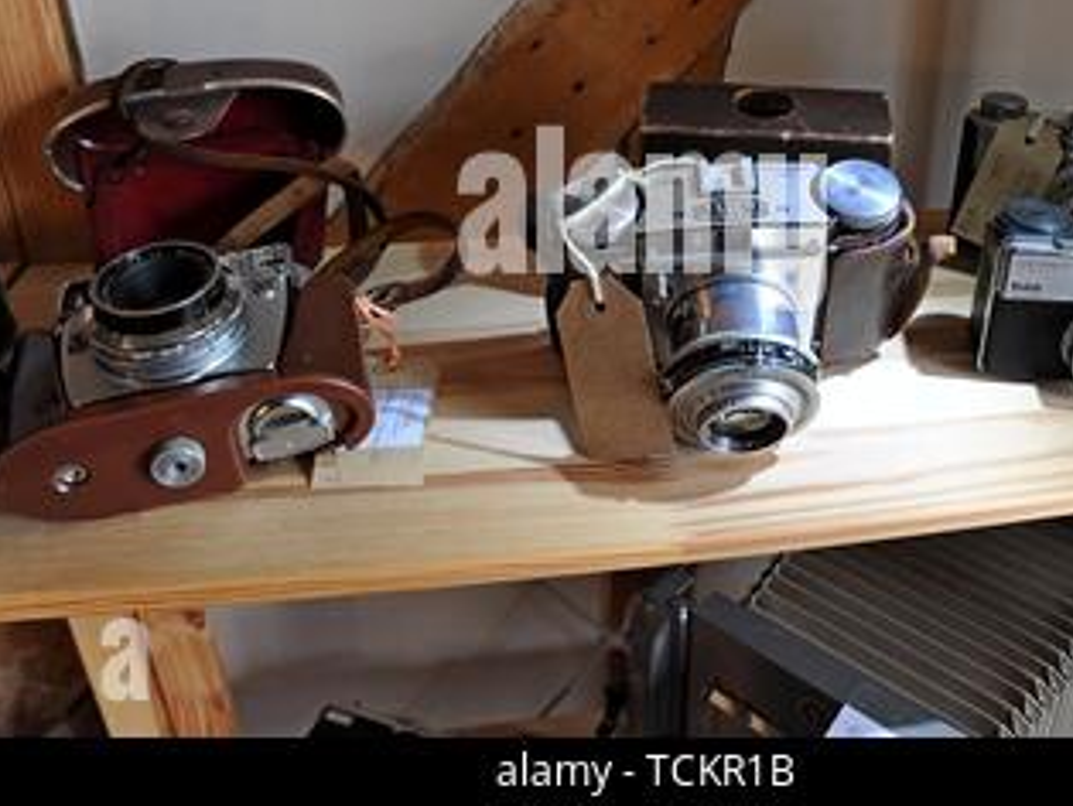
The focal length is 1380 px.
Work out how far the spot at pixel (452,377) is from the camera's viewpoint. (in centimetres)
It's 53.4 cm away.
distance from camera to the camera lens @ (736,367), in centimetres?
Its depth is about 46.5 cm.
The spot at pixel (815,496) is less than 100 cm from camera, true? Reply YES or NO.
YES
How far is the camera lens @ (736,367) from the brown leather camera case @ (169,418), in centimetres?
Roughly 18.8 cm.
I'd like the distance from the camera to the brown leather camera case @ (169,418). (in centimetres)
Its depth is about 45.1 cm.
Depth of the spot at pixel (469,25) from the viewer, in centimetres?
It's roughly 60.2 cm from the lens.
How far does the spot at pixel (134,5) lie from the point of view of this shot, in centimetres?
It's roughly 57.1 cm from the lens.
